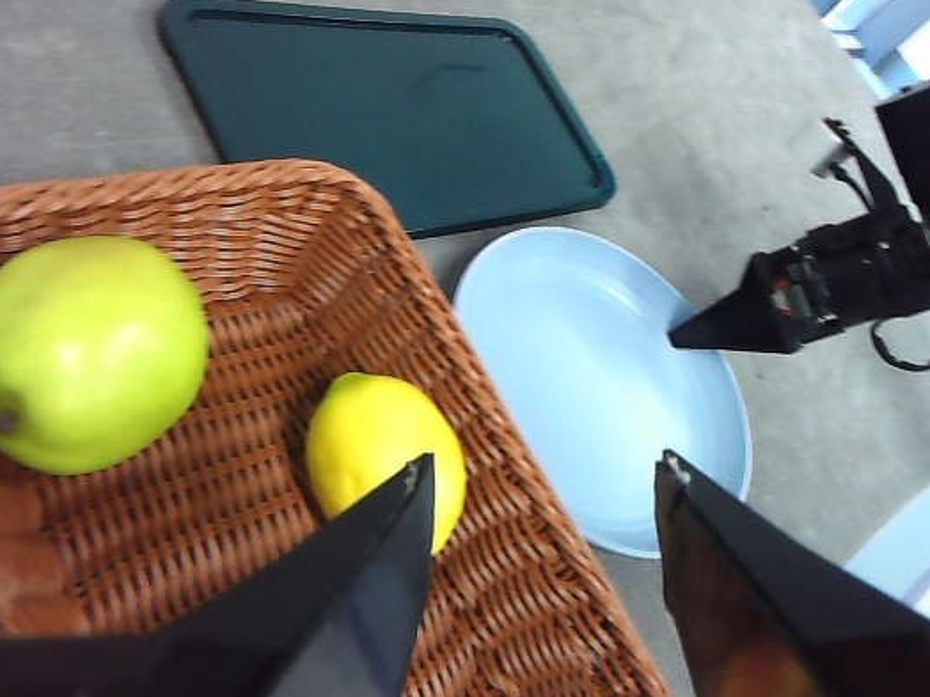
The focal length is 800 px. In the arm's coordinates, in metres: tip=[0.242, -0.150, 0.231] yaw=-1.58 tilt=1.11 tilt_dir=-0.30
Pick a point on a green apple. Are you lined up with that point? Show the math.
Green apple: at (86, 328)
Where the gripper would land if it went straight down: below the image
Offset right in the image ≈ -0.084 m
Offset up in the image ≈ 0.091 m
Image right, in the arm's axes = (cos(yaw), sin(yaw)) = (cos(-1.58), sin(-1.58)) = (-0.009, -1.000)
Image up, in the arm's axes = (-sin(yaw), cos(yaw)) = (1.000, -0.009)
Move = offset right · image right + offset up · image up = -0.084 · (-0.009, -1.000) + 0.091 · (1.000, -0.009) = (0.092, 0.083) m
New position = tip + move = (0.242, -0.150) + (0.092, 0.083) = (0.334, -0.067) m
Length of the move = √(0.092² + 0.083²) = 0.124 m
Lined up (within 0.02 m)? 0.124 ≥ 0.02, so no
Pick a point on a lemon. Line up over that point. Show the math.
Lemon: at (375, 422)
Where the gripper would land if it went straight down: below the image
Offset right in the image ≈ 0.017 m
Offset up in the image ≈ 0.100 m
Image right, in the arm's axes = (cos(yaw), sin(yaw)) = (cos(-1.58), sin(-1.58)) = (-0.009, -1.000)
Image up, in the arm's axes = (-sin(yaw), cos(yaw)) = (1.000, -0.009)
Move = offset right · image right + offset up · image up = 0.017 · (-0.009, -1.000) + 0.100 · (1.000, -0.009) = (0.100, -0.018) m
New position = tip + move = (0.242, -0.150) + (0.100, -0.018) = (0.342, -0.168) m
Length of the move = √(0.100² + (-0.018)²) = 0.102 m
Lined up already (within 0.02 m)? 0.102 ≥ 0.02, so no
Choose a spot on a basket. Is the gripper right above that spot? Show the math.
Basket: at (318, 289)
Where the gripper would land if it went straight down: below the image
Offset right in the image ≈ -0.010 m
Offset up in the image ≈ 0.184 m
Image right, in the arm's axes = (cos(yaw), sin(yaw)) = (cos(-1.58), sin(-1.58)) = (-0.009, -1.000)
Image up, in the arm's axes = (-sin(yaw), cos(yaw)) = (1.000, -0.009)
Move = offset right · image right + offset up · image up = -0.010 · (-0.009, -1.000) + 0.184 · (1.000, -0.009) = (0.184, 0.008) m
New position = tip + move = (0.242, -0.150) + (0.184, 0.008) = (0.426, -0.142) m
Length of the move = √(0.184² + 0.008²) = 0.184 m
Lined up (within 0.02 m)? 0.184 ≥ 0.02, so no
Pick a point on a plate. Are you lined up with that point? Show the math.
Plate: at (567, 316)
Where the gripper would land if it went straight down: below the image
Offset right in the image ≈ 0.142 m
Offset up in the image ≈ 0.245 m
Image right, in the arm's axes = (cos(yaw), sin(yaw)) = (cos(-1.58), sin(-1.58)) = (-0.009, -1.000)
Image up, in the arm's axes = (-sin(yaw), cos(yaw)) = (1.000, -0.009)
Move = offset right · image right + offset up · image up = 0.142 · (-0.009, -1.000) + 0.245 · (1.000, -0.009) = (0.244, -0.144) m
New position = tip + move = (0.242, -0.150) + (0.244, -0.144) = (0.486, -0.294) m
Length of the move = √(0.244² + (-0.144)²) = 0.283 m
Lined up (within 0.02 m)? 0.283 ≥ 0.02, so no
